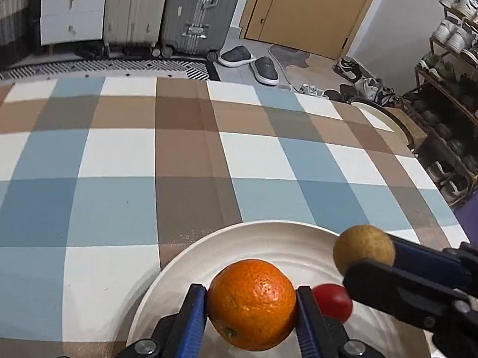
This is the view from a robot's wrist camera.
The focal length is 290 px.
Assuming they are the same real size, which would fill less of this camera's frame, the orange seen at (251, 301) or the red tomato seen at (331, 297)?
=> The red tomato.
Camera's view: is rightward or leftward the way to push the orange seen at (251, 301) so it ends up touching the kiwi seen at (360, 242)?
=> Rightward.
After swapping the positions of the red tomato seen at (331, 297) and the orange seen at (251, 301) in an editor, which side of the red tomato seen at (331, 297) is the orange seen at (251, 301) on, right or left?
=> Right.
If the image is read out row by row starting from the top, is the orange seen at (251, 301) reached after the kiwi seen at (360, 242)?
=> Yes.
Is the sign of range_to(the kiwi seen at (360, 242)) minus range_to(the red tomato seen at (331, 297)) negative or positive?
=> Negative.
